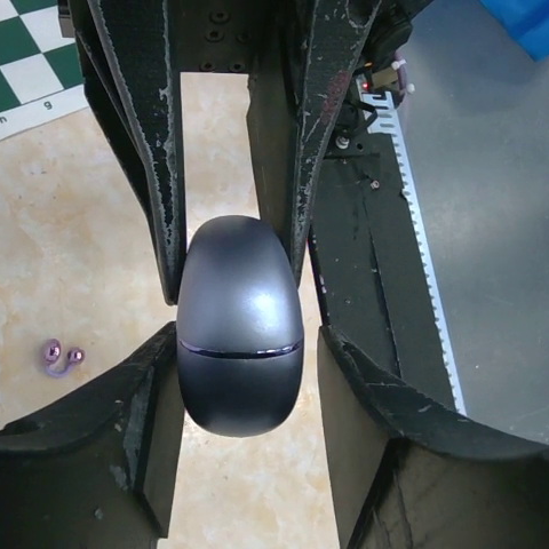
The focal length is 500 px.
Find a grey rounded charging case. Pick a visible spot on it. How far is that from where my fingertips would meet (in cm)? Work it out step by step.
Where the fingertips would meet: pixel (250, 338), depth ≈ 14.9 cm
Grey rounded charging case: pixel (240, 319), depth ≈ 9.7 cm
Ahead = object depth − fingertip depth = 9.7 − 14.9 = -5.2 cm
Right of the fingertips ≈ -0.2 cm
Down from the fingertips ≈ -1.1 cm
Straight-line distance = √(ahead² + right² + down²) = √((-5.2)² + (-0.2)² + (-1.1)²) = 5.3 cm
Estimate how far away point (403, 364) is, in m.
0.456
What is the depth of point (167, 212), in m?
0.122
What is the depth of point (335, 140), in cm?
48.1
